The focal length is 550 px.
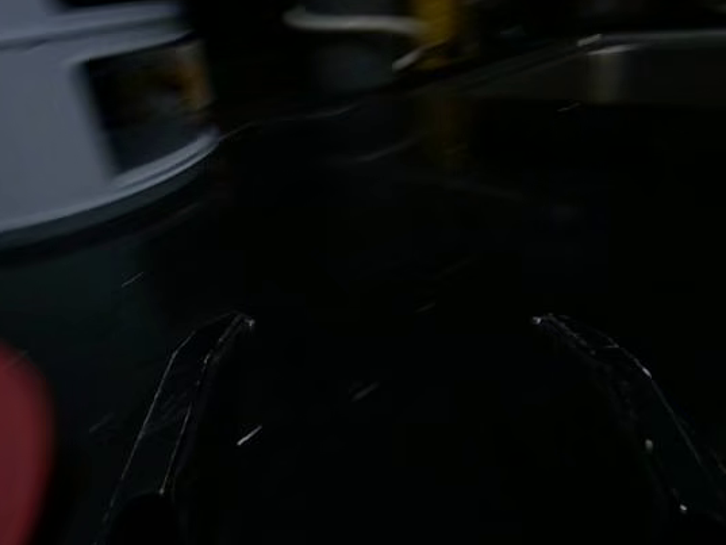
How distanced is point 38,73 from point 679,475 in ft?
1.29

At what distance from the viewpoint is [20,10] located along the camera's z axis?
1.054 feet

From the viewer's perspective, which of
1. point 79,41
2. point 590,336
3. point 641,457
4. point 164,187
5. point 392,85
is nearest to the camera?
point 641,457

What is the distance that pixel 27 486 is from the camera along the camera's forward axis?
5.05 inches

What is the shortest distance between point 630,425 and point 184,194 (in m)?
0.38

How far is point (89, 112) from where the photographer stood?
0.36 meters

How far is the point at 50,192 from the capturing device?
1.194ft

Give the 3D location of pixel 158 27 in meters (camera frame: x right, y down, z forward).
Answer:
(-0.145, -0.175, 0.387)

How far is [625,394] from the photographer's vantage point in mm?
76

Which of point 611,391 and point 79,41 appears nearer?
point 611,391

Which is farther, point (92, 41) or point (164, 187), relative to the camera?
point (164, 187)

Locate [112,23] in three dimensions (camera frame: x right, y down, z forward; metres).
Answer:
(-0.162, -0.161, 0.350)

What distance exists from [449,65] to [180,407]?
794 mm

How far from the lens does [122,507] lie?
5.9cm

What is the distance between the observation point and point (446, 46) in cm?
77.6

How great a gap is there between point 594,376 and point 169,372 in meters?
0.06

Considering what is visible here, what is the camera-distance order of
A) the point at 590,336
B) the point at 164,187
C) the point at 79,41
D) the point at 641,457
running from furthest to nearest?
the point at 164,187 → the point at 79,41 → the point at 590,336 → the point at 641,457

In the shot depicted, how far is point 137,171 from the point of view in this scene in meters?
0.39

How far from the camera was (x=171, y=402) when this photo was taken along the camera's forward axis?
0.07 m

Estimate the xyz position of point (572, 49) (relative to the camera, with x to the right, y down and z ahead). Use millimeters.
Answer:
(346, -369, 907)

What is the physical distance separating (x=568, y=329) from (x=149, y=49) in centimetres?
39.0

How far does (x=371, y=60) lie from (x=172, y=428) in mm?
653

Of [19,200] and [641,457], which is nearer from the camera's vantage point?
[641,457]
